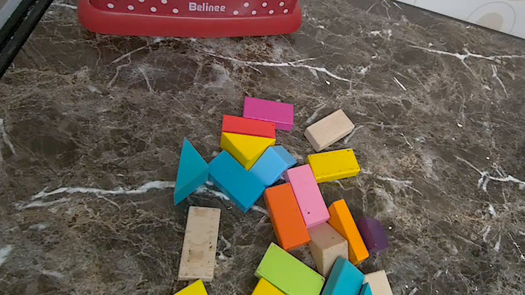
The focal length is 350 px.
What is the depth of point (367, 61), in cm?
53.1
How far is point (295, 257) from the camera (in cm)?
34.6
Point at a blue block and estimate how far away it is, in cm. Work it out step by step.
Position in the image: (239, 184)
Opposite edges: (213, 159), (256, 200)
Apparent span = sqrt((256 - 213)**2 + (200 - 159)**2) = 59 px
Real span ~ 6.0 cm
Distance from the camera = focal length * real span / apparent span = 350 * 6.0 / 59 = 35.6 cm
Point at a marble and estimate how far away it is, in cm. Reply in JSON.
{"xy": [43, 229], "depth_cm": 29.9}
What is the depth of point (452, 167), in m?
0.466
